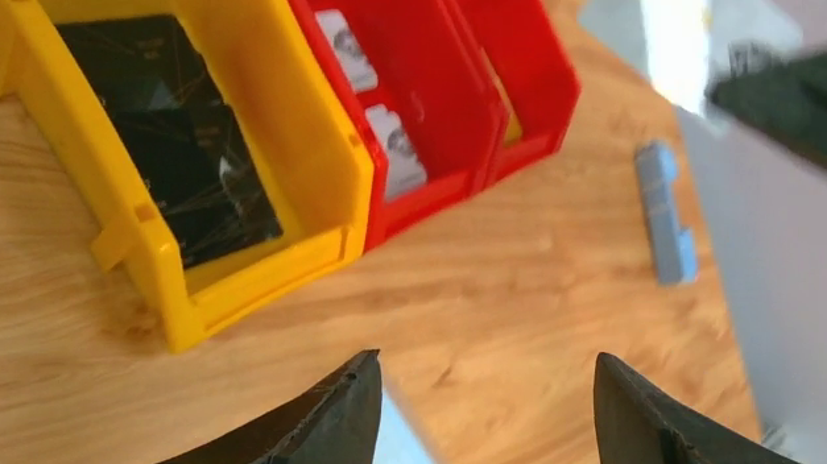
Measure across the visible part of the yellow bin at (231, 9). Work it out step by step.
Physical size ≈ 12.7 cm
Edge pixels: (68, 171), (307, 44)
Size in pixels = √((307 − 68)² + (171 − 44)²) = 271 px
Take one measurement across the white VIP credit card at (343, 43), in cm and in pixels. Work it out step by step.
Physical size ≈ 5.9 cm
Edge pixels: (327, 11), (368, 89)
Size in pixels = √((368 − 327)² + (89 − 11)²) = 88 px
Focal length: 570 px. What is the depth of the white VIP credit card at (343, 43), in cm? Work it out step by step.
Depth = focal length × physical size / size in pixels = 570 × 5.9 / 88 = 38.2 cm
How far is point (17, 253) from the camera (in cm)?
25.3
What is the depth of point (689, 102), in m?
0.248
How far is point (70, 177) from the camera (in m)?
0.273
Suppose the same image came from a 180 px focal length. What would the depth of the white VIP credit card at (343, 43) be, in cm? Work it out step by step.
Depth = focal length × physical size / size in pixels = 180 × 5.9 / 88 = 12.1 cm
